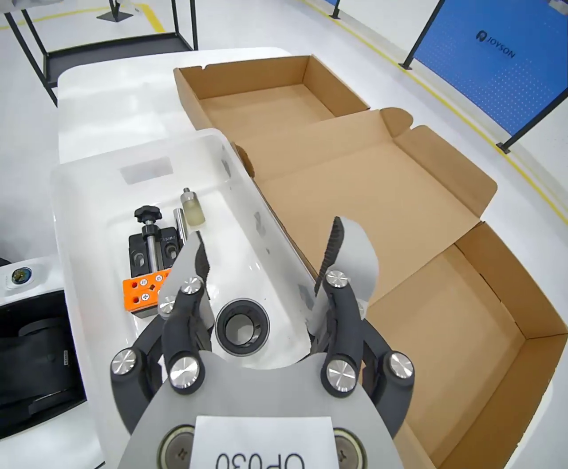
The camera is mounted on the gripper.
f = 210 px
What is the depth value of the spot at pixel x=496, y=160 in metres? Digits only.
1.83
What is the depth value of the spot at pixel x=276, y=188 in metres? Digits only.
0.30
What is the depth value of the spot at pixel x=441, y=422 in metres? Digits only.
0.24
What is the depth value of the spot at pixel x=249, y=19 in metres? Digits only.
2.38
